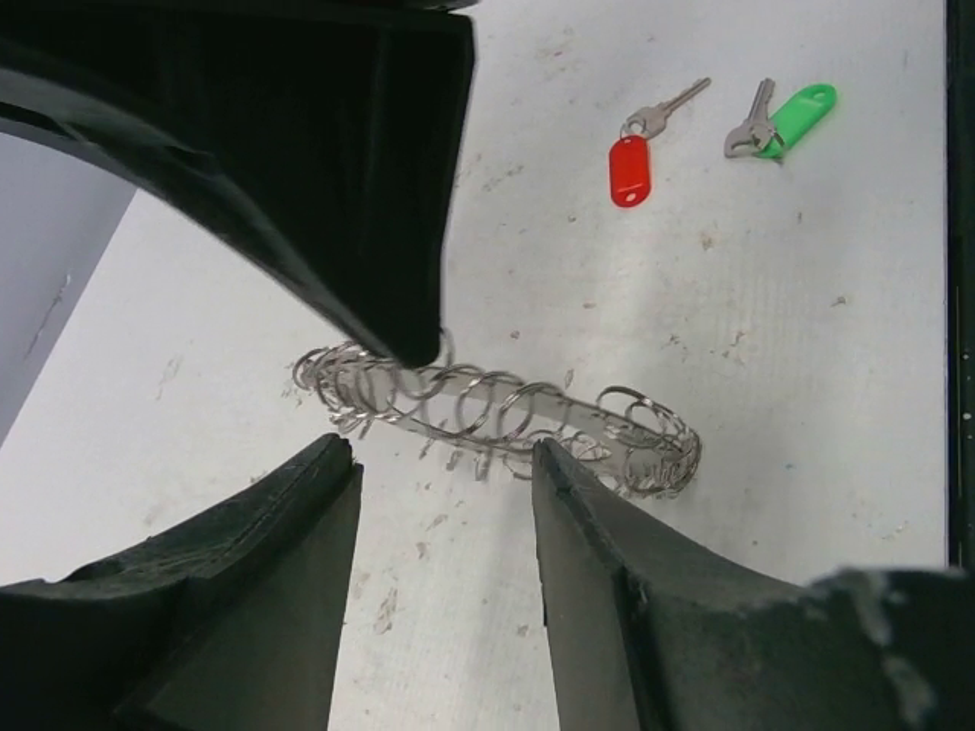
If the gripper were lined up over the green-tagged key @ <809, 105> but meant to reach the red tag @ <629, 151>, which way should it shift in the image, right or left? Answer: left
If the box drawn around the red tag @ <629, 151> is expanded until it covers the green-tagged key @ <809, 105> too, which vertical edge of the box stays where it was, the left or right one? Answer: left
